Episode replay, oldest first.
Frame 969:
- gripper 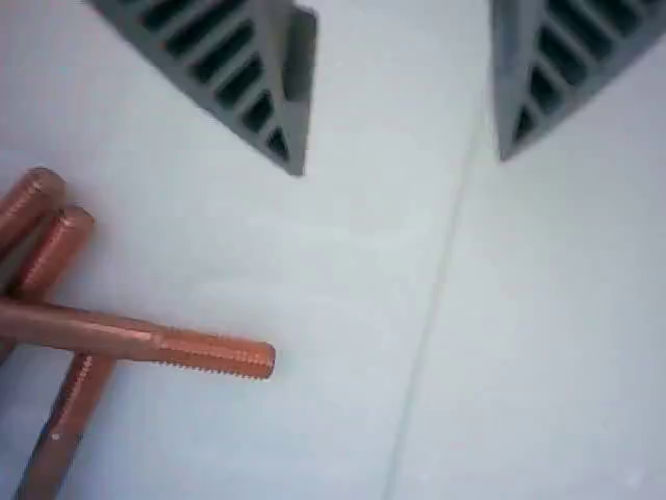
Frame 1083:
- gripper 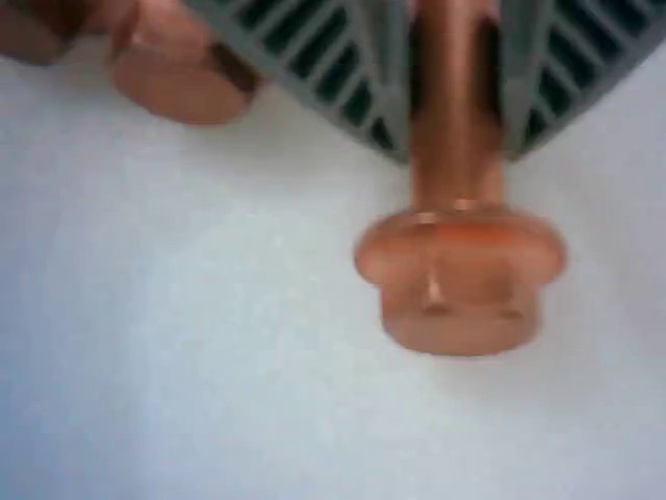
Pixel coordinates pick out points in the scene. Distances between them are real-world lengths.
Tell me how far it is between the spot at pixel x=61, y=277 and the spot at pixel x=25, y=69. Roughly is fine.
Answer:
2 in.
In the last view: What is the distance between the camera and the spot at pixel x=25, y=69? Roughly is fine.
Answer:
5 in.
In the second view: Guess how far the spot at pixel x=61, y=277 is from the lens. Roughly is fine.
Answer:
6 in.
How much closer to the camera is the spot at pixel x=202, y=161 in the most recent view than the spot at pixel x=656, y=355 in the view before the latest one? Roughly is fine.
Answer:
3 in.
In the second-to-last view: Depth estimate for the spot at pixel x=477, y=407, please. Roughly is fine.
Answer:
7 in.
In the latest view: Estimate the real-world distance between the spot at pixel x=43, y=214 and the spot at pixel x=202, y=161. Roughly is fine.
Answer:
2 in.
